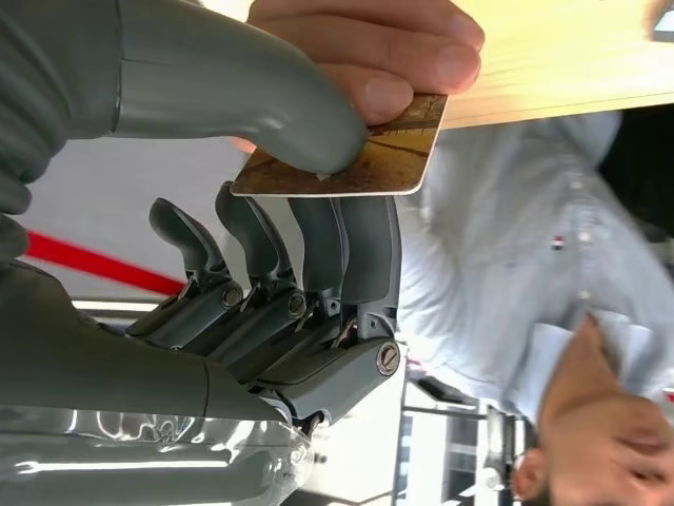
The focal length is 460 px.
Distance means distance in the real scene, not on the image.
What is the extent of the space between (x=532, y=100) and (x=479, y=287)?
0.689 ft

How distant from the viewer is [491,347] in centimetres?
51.4

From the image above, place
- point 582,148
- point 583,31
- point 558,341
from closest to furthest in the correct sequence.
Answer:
1. point 583,31
2. point 558,341
3. point 582,148

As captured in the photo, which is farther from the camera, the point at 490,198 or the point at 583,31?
the point at 490,198

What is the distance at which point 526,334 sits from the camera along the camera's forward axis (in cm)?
51.8

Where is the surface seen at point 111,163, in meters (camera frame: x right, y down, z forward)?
(-0.656, -0.260, 1.387)

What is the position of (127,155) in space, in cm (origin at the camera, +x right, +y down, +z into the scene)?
(-59.2, -27.8, 135.2)

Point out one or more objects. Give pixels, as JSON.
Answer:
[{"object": "card", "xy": [389, 169]}]

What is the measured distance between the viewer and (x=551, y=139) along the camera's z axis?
607 mm

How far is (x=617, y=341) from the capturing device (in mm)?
526

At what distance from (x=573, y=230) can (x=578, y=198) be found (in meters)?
0.047

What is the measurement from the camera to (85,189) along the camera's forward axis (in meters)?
1.511

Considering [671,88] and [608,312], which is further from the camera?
[608,312]

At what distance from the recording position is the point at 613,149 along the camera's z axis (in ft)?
2.104

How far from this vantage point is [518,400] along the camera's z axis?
517 mm

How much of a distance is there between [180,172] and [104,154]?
0.674 ft

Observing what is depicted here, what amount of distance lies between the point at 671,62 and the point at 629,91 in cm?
4.1

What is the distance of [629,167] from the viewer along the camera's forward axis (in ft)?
2.035
